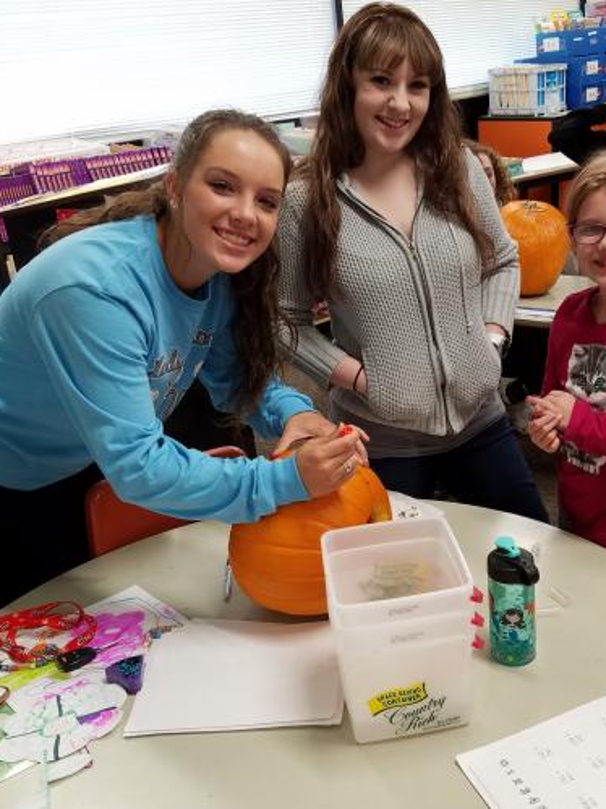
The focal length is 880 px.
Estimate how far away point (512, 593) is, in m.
1.140
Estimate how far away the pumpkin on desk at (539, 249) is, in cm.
293.6
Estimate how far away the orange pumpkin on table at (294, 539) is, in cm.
125.8
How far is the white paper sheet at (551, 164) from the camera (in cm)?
435.5
